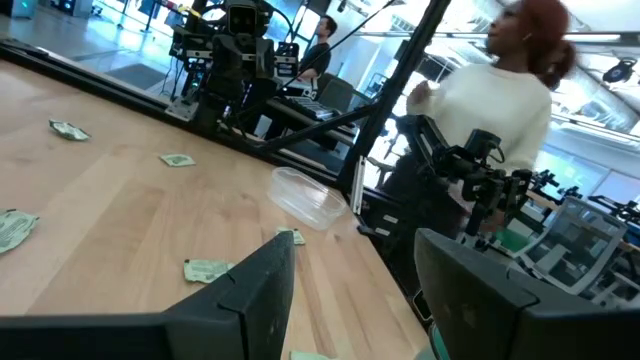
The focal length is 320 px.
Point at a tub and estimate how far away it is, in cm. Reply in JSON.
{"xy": [308, 196], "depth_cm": 68.3}
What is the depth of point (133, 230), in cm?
35.3
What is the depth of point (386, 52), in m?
4.465
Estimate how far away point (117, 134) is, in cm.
53.3
